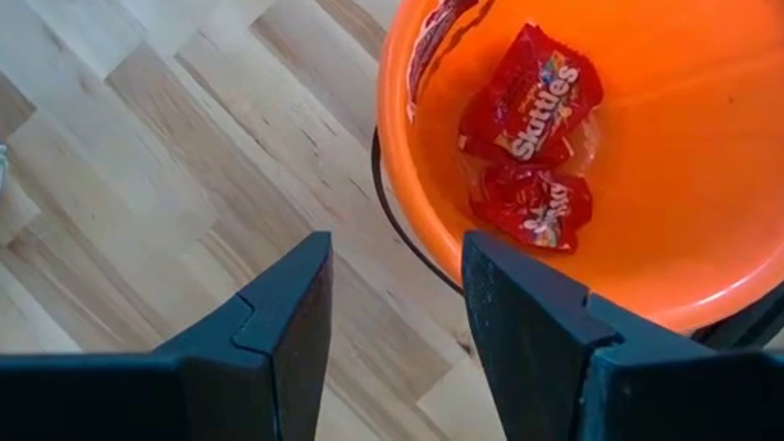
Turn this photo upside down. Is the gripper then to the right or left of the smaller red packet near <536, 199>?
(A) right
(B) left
A
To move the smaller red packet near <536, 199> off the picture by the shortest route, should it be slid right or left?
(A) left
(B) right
B
